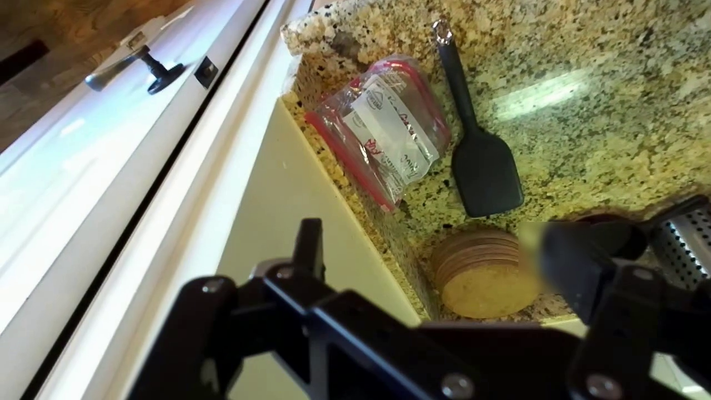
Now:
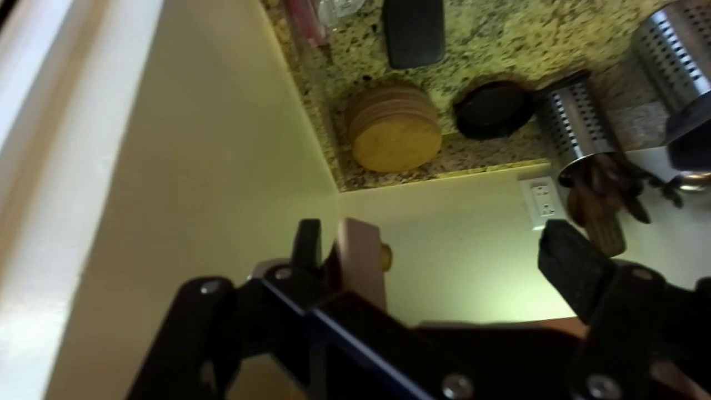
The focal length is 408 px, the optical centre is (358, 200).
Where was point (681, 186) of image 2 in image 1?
out of view
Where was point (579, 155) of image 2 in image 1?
out of view
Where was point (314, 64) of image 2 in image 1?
[394, 219]
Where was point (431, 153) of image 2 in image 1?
[530, 295]
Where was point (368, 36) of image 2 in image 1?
[442, 191]
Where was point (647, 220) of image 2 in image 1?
out of view
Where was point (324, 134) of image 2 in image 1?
[408, 286]
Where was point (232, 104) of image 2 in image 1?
hidden
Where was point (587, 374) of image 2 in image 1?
on the gripper
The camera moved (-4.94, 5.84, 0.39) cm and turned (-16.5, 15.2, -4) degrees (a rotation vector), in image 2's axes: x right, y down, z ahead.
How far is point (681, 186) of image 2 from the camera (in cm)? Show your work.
Same point in image 1: out of view, so can't triangulate
Depth by eye: about 66.1 cm
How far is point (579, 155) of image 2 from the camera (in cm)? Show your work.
Same point in image 1: out of view, so can't triangulate
Depth by eye: about 72.9 cm
